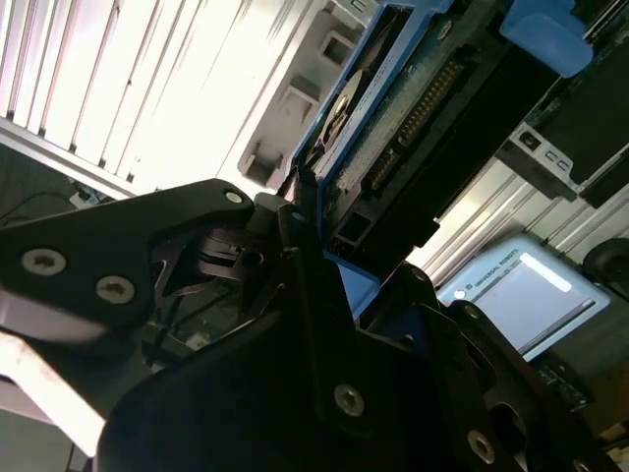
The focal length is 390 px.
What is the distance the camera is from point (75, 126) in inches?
19.74

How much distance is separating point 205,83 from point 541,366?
1.981m

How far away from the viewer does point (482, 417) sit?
2.98 inches

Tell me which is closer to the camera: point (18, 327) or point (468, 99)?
point (18, 327)

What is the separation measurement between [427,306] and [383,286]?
2.6 centimetres

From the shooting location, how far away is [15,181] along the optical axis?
1.464m

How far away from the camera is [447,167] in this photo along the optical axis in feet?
0.366

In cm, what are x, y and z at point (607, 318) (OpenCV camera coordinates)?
(134.4, 38.2, 175.5)

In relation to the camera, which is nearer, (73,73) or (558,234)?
(73,73)

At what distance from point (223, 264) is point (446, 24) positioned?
0.309ft

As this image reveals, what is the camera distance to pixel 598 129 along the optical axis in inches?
14.63

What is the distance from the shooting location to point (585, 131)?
0.388 meters

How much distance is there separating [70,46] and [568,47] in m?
0.529

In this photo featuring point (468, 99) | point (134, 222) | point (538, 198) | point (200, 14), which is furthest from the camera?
point (538, 198)

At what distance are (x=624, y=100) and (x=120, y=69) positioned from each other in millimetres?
539

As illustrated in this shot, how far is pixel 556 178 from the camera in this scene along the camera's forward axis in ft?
1.129

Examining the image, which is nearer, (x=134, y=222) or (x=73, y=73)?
(x=134, y=222)

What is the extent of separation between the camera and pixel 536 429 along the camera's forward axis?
9.0 centimetres

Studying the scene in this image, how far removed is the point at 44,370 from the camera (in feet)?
0.203

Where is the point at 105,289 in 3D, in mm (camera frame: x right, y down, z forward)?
(-36, 10, 67)

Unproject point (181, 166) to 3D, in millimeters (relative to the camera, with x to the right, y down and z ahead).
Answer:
(-178, -92, 529)

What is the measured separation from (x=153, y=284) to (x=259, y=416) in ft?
0.102

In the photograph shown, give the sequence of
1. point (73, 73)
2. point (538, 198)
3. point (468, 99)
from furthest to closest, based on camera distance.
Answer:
point (538, 198)
point (73, 73)
point (468, 99)
